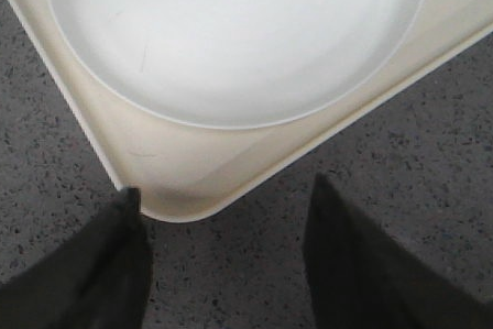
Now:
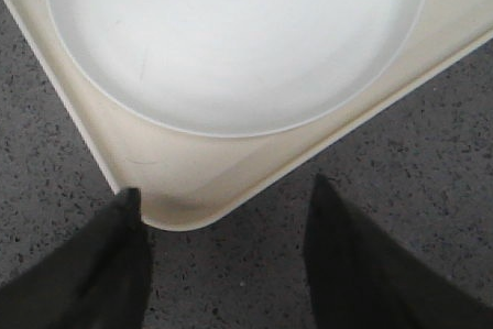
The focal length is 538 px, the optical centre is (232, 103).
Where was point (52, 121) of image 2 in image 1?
[52, 113]
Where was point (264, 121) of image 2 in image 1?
[265, 113]
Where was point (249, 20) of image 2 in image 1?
[249, 12]
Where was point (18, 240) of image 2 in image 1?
[18, 231]
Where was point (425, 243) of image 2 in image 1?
[425, 235]
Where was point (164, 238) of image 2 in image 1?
[164, 229]
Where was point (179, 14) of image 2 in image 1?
[180, 6]
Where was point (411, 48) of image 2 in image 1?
[412, 41]
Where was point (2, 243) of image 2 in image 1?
[2, 235]
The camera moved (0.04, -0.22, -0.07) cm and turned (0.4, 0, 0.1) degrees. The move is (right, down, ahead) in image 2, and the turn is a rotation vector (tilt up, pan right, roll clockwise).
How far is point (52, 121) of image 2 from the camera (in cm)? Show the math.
Match in image 1: (52, 113)
Lens distortion: small
Corrected for the turn = (52, 113) rotated by (-0.4, 0, -0.1) degrees = (52, 117)
Disparity in y = 117 - 121 = -4 px, too small to triangulate
Depth ≈ 26.4 cm
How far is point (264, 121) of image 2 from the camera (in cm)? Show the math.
Match in image 1: (265, 113)
Lens distortion: small
Corrected for the turn = (265, 113) rotated by (-0.4, 0, -0.1) degrees = (265, 117)
Disparity in y = 117 - 121 = -4 px, too small to triangulate
Depth ≈ 24.8 cm
